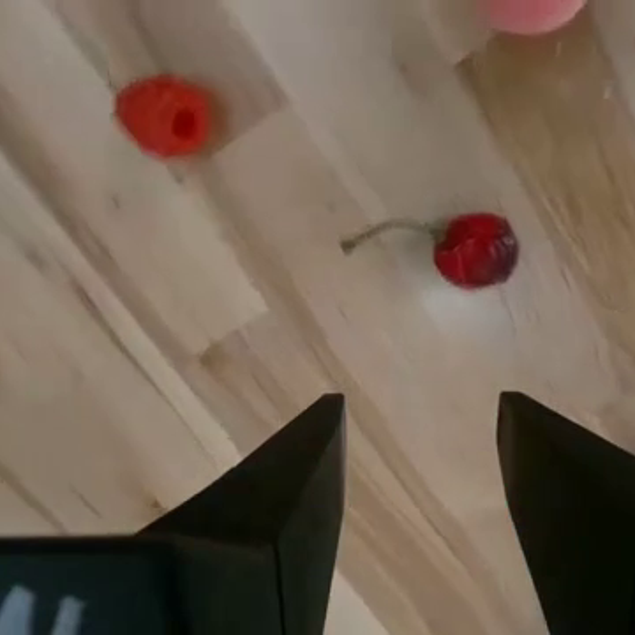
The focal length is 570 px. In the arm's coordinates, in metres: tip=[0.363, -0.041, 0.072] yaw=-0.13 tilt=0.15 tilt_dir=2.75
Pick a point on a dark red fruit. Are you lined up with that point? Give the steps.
Dark red fruit: at (475, 239)
Spot straight below the gripper: (445, 297)
Error right in the picture ~ 0.008 m
Error up in the picture ~ 0.022 m
Picture right, in the arm's axes = (cos(yaw), sin(yaw)) = (cos(-0.13), sin(-0.13)) = (0.992, -0.130)
Picture up, in the arm's axes = (-sin(yaw), cos(yaw)) = (0.130, 0.992)
Move = error right * picture right + error up * picture up = 0.008 * (0.992, -0.130) + 0.022 * (0.130, 0.992) = (0.011, 0.021) m
New position = tip + move = (0.363, -0.041) + (0.011, 0.021) = (0.374, -0.020) m
Distance to move = sqrt(0.011**2 + 0.021**2) = 0.024 m
Lined up (within 0.02 m)? 0.024 >= 0.02, so no
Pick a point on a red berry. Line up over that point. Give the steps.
Red berry: at (161, 103)
Spot straight below the gripper: (445, 297)
Error right in the picture ~ -0.077 m
Error up in the picture ~ 0.058 m
Picture right, in the arm's axes = (cos(yaw), sin(yaw)) = (cos(-0.13), sin(-0.13)) = (0.992, -0.130)
Picture up, in the arm's axes = (-sin(yaw), cos(yaw)) = (0.130, 0.992)
Move = error right * picture right + error up * picture up = -0.077 * (0.992, -0.130) + 0.058 * (0.130, 0.992) = (-0.069, 0.068) m
New position = tip + move = (0.363, -0.041) + (-0.069, 0.068) = (0.294, 0.027) m
Distance to move = sqrt((-0.069)**2 + 0.068**2) = 0.097 m
Lined up before moving (within 0.02 m)? 0.097 >= 0.02, so no
